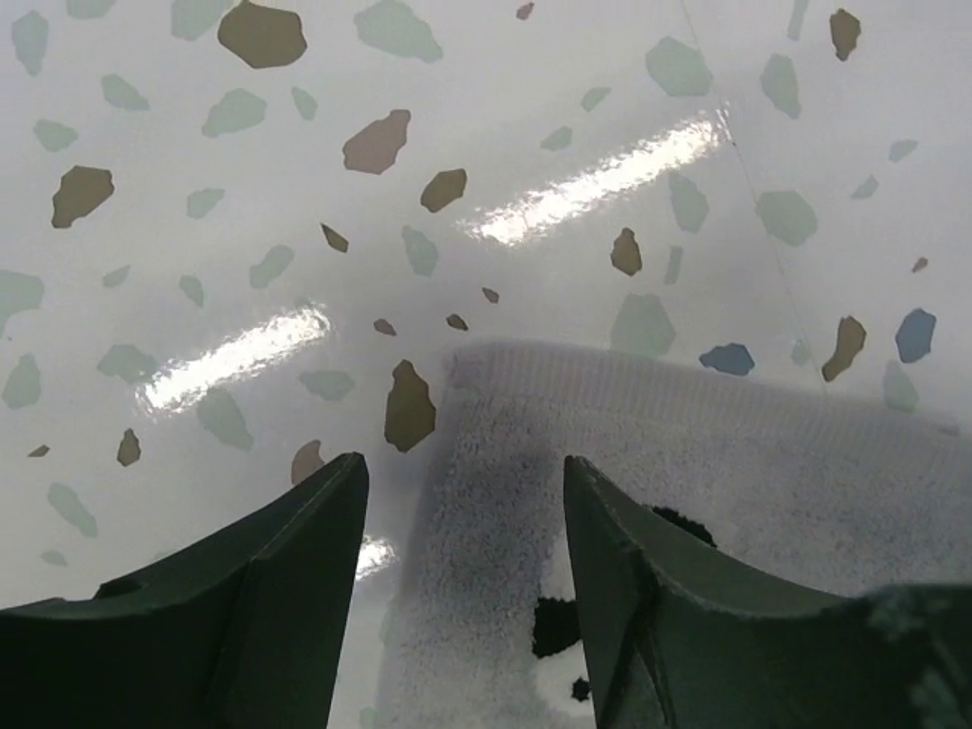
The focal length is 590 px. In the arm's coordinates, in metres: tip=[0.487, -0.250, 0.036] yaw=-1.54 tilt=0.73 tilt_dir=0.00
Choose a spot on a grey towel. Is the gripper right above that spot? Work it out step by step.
Grey towel: pixel (839, 497)
Spot straight below the gripper: (463, 448)
Error right in the picture ≈ 0.114 m
Error up in the picture ≈ -0.017 m
Picture right, in the arm's axes = (cos(yaw), sin(yaw)) = (cos(-1.54), sin(-1.54)) = (0.031, -1.000)
Picture up, in the arm's axes = (-sin(yaw), cos(yaw)) = (1.000, 0.031)
Move = error right × picture right + error up × picture up = 0.114 × (0.031, -1.000) + (-0.017) × (1.000, 0.031) = (-0.013, -0.115) m
Target = tip + move = (0.487, -0.250) + (-0.013, -0.115) = (0.474, -0.365) m
Length of the move = √((-0.013)² + (-0.115)²) = 0.116 m
Lined up (within 0.02 m)? 0.116 ≥ 0.02, so no
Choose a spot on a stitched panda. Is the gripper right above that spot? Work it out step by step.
Stitched panda: pixel (562, 684)
Spot straight below the gripper: (463, 448)
Error right in the picture ≈ 0.031 m
Error up in the picture ≈ -0.075 m
Picture right, in the arm's axes = (cos(yaw), sin(yaw)) = (cos(-1.54), sin(-1.54)) = (0.031, -1.000)
Picture up, in the arm's axes = (-sin(yaw), cos(yaw)) = (1.000, 0.031)
Move = error right × picture right + error up × picture up = 0.031 × (0.031, -1.000) + (-0.075) × (1.000, 0.031) = (-0.074, -0.033) m
Target = tip + move = (0.487, -0.250) + (-0.074, -0.033) = (0.413, -0.283) m
Length of the move = √((-0.074)² + (-0.033)²) = 0.081 m
Lined up (within 0.02 m)? 0.081 ≥ 0.02, so no
